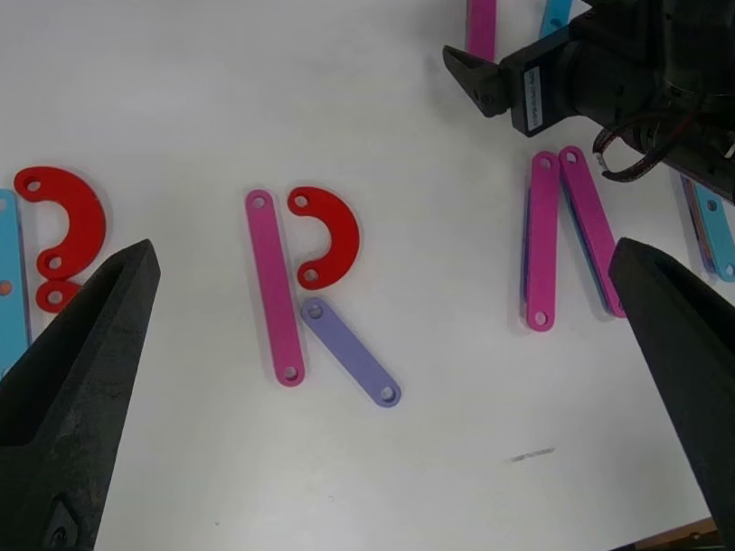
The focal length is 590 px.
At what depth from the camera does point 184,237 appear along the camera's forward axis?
37.0cm

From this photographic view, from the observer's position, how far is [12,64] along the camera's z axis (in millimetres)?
367

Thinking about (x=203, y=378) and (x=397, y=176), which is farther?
(x=397, y=176)

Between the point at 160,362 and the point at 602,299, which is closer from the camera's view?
the point at 160,362

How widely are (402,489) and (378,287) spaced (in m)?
0.131

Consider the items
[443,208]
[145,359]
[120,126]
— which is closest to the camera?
[145,359]

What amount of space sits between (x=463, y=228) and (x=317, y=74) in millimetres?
150

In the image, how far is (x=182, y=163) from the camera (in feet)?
1.244

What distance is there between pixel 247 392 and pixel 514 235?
0.215m

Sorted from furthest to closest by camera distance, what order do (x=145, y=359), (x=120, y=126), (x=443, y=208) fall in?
(x=443, y=208) > (x=120, y=126) > (x=145, y=359)

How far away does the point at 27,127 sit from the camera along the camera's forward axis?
362 mm

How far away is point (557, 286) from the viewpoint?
16.57 inches

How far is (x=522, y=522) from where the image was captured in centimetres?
38.4

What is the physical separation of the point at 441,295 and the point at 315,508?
0.161m

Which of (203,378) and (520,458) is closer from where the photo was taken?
(203,378)

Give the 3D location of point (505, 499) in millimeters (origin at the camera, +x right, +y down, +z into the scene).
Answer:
(91, 147, 384)

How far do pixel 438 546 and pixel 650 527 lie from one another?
0.152m

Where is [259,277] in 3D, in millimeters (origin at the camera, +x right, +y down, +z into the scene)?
(-69, 2, 371)

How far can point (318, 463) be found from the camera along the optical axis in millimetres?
362

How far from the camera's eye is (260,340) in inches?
14.53

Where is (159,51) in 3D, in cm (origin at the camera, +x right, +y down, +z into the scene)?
(-14.1, -15.2, 39.0)

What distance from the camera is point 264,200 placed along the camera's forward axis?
1.263 ft

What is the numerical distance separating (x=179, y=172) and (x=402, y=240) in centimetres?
15.5
